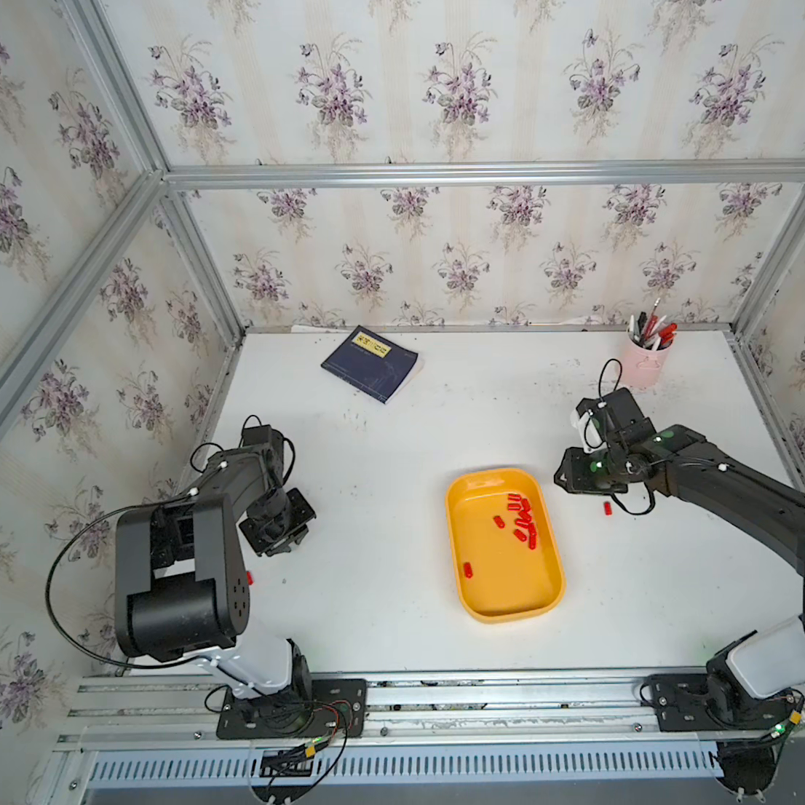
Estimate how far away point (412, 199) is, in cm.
103.4
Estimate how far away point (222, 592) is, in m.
0.458
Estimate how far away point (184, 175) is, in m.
0.950
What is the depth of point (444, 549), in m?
0.889
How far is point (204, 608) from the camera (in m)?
0.452
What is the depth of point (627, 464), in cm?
66.0
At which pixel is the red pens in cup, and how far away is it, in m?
(651, 330), 1.086 m
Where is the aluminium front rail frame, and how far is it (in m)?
(121, 728), 0.736 m
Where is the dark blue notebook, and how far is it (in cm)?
(382, 367), 114.3 cm
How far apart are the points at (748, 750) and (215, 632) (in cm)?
70.7
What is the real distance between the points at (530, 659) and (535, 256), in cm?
76.3
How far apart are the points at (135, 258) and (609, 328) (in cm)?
97.5
